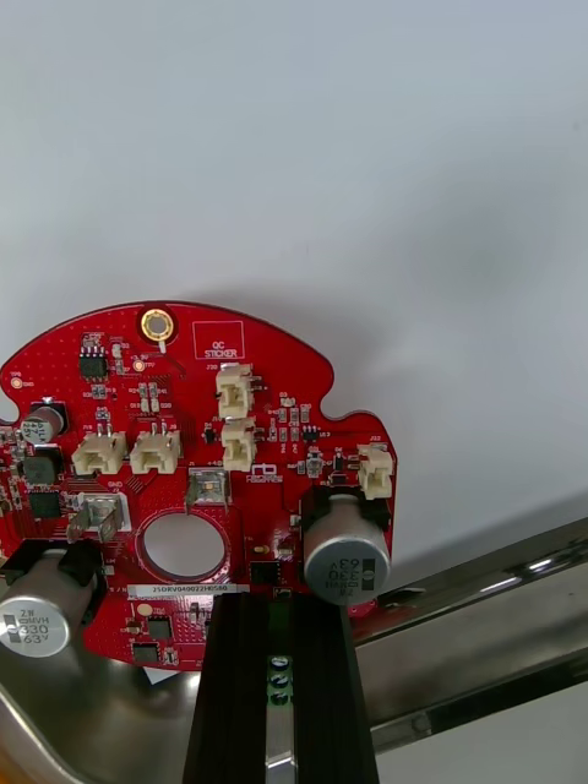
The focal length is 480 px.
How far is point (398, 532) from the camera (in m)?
0.149
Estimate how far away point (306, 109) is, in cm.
11.0
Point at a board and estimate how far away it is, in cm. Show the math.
Location: (137, 380)
Endpoints: (54, 327), (281, 597)
Size in the image = √((281 − 54)² + (597 − 327)²) = 353 px
Real size ≈ 7.7 cm
Distance from the camera = focal length × real size ÷ size in the image = 480 × 7.7 ÷ 353 = 10.5 cm
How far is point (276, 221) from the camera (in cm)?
11.7
